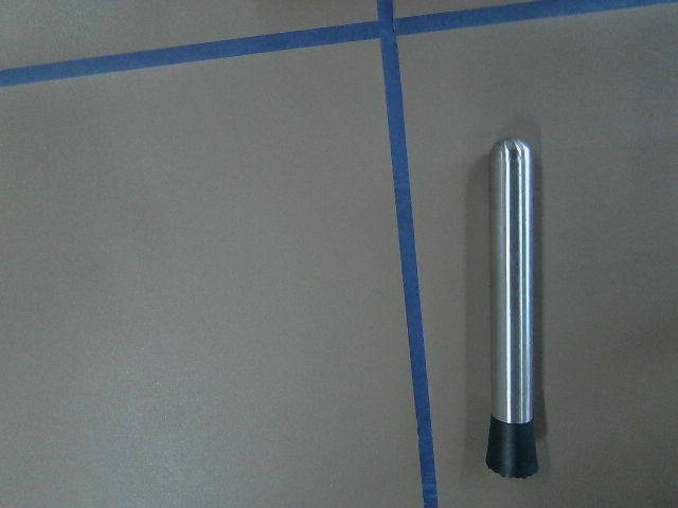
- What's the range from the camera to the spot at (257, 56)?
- 29.6 centimetres
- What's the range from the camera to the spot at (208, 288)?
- 32.1 centimetres
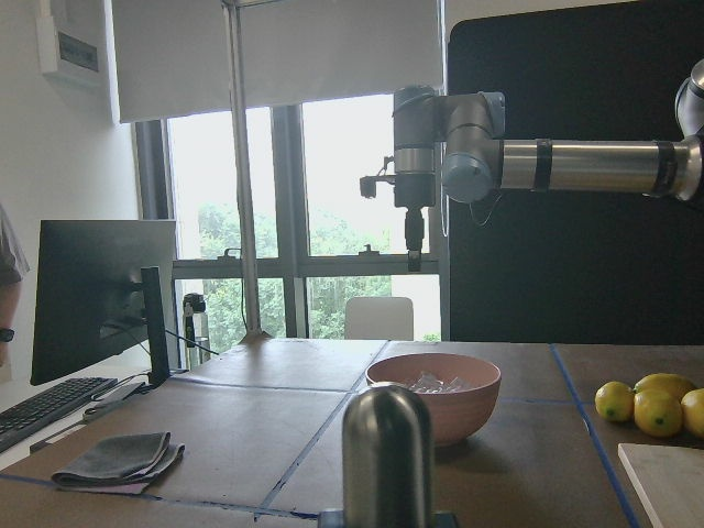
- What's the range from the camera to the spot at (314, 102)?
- 254.5 centimetres
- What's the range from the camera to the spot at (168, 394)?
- 99.9 centimetres
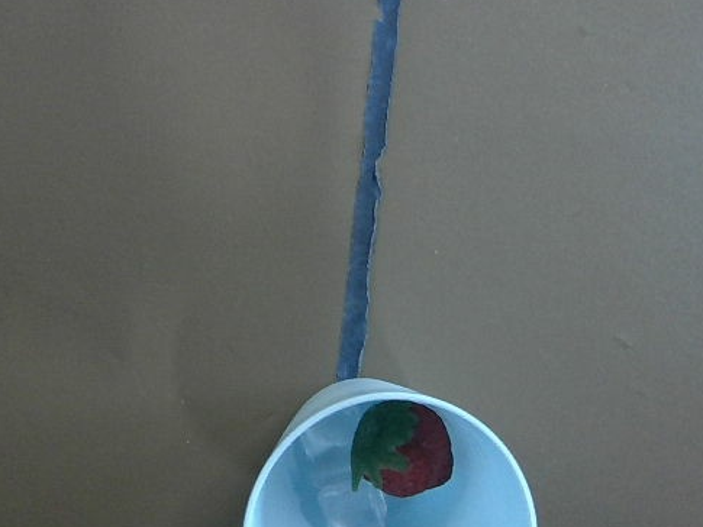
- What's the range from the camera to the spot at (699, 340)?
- 26.8 centimetres
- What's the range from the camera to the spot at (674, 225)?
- 26.7 centimetres
